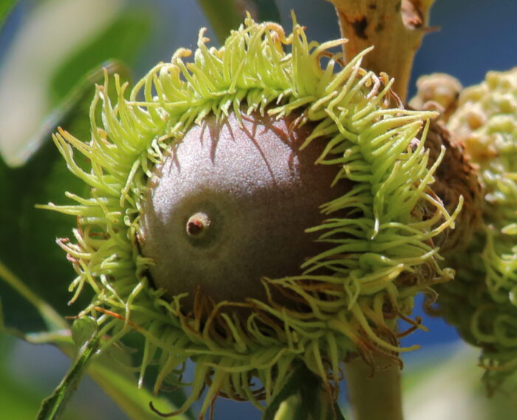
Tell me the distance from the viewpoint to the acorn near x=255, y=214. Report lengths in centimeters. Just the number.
14.8

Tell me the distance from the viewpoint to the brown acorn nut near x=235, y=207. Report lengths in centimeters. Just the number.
14.9

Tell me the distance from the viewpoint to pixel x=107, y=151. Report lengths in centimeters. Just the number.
15.7

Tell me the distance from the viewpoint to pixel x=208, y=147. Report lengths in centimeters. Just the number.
15.3

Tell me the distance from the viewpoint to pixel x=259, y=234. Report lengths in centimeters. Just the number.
14.8

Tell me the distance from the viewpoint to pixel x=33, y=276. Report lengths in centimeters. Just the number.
19.2

